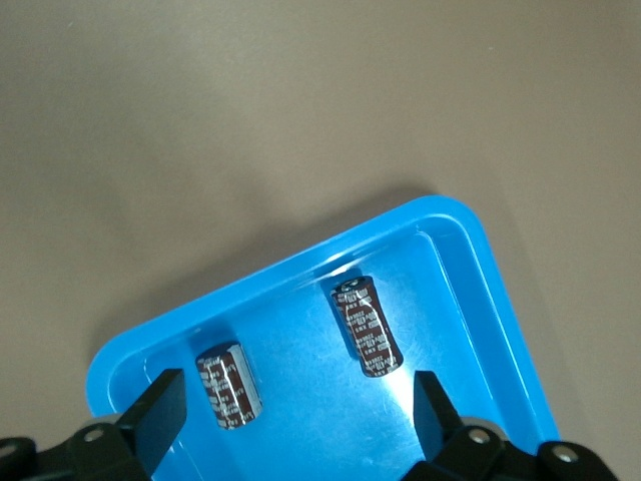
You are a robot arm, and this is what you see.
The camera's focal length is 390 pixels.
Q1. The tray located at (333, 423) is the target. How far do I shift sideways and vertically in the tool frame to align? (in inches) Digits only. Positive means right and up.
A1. [0.7, -2.9]

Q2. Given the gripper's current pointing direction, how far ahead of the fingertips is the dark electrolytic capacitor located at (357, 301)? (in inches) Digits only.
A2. 3.2

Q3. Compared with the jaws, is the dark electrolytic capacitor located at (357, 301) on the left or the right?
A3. right

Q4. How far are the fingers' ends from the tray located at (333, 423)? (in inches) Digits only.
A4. 5.1

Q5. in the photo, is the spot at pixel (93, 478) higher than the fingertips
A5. no

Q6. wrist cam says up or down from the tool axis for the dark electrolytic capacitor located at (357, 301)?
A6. up

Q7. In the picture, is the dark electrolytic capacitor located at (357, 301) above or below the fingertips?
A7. above

